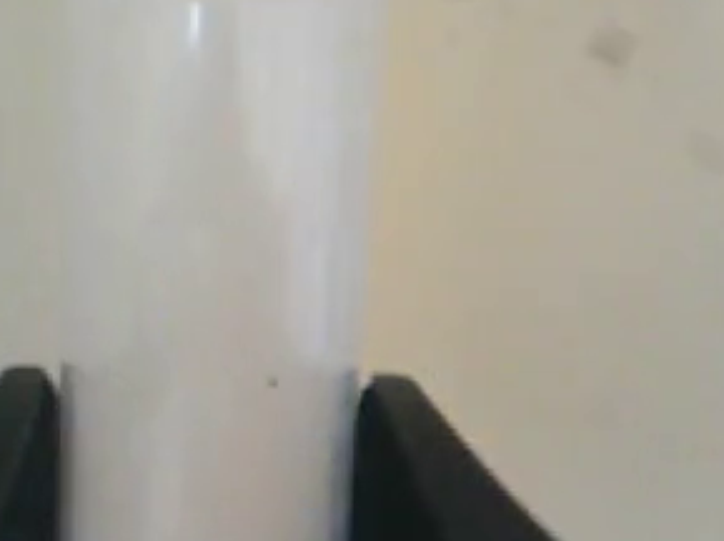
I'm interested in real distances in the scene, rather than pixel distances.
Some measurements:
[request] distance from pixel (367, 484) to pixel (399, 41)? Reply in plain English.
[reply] The distance separating pixel (367, 484) and pixel (399, 41) is roughly 53 mm.
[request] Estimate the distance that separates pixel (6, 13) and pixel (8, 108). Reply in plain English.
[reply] The direct distance between pixel (6, 13) and pixel (8, 108) works out to 12 mm.
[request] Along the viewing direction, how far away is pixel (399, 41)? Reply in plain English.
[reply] Pixel (399, 41) is at a depth of 133 mm.
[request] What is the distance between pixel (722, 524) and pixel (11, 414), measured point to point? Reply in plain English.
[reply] The Euclidean distance from pixel (722, 524) to pixel (11, 414) measures 67 mm.
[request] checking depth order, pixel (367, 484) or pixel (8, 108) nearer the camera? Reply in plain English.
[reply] Measured from the camera, the closer of pixel (367, 484) and pixel (8, 108) is pixel (367, 484).
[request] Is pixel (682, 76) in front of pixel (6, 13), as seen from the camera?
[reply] yes
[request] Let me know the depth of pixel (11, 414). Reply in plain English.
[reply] The distance between the lens and pixel (11, 414) is 101 mm.
